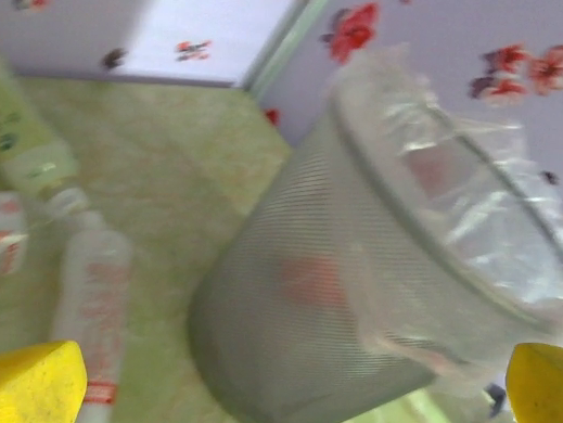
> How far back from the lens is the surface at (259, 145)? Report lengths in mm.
approx. 752 mm
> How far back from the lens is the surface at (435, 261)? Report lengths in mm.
approx. 233 mm
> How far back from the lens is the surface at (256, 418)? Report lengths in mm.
approx. 395 mm
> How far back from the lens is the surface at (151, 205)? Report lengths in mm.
approx. 518 mm
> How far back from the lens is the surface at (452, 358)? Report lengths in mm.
approx. 253 mm
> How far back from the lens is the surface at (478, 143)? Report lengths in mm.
approx. 419 mm
